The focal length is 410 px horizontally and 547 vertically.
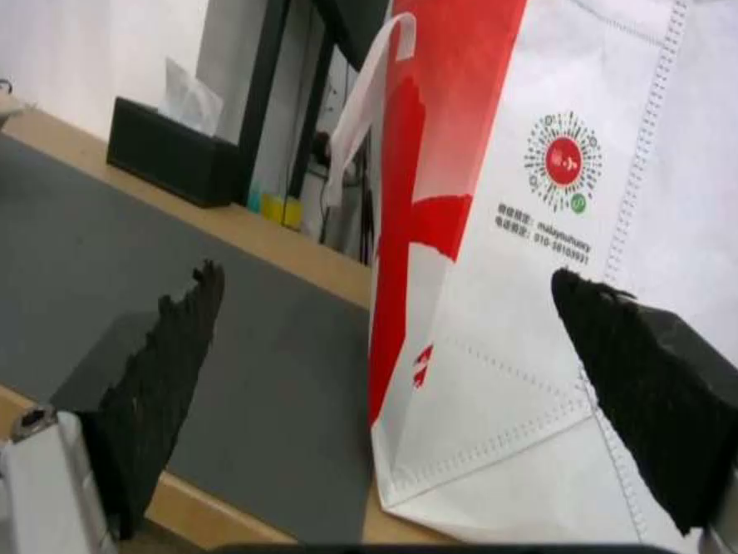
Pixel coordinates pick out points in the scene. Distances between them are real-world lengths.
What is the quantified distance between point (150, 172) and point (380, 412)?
2.161 feet

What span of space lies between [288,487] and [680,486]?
214mm

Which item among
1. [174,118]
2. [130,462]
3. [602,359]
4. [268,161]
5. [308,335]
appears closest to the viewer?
[130,462]

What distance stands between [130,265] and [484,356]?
0.365 metres

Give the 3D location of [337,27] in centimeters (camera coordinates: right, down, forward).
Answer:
(-9.6, -55.3, 118.2)

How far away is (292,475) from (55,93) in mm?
1033

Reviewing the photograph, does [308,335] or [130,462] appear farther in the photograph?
[308,335]

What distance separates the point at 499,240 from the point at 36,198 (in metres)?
0.496

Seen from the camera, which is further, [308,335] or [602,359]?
[308,335]

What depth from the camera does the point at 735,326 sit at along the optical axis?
24.6 centimetres

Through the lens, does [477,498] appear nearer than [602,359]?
No

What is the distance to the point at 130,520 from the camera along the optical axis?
0.078 metres

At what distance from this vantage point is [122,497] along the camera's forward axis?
3.01 inches

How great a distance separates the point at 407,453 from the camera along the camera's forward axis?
265 mm

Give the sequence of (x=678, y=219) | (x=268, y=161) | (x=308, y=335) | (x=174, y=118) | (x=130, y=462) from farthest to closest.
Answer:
(x=268, y=161) → (x=174, y=118) → (x=308, y=335) → (x=678, y=219) → (x=130, y=462)

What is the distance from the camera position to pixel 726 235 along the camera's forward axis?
237mm

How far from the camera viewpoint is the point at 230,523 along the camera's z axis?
214 mm

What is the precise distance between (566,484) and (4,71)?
1.276 m

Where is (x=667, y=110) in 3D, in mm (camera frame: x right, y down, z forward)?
(171, -72, 232)

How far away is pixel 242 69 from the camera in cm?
103.5

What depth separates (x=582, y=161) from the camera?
24.0cm

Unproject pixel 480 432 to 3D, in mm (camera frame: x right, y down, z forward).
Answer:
(72, 75, 260)

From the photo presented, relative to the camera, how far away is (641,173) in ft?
0.778
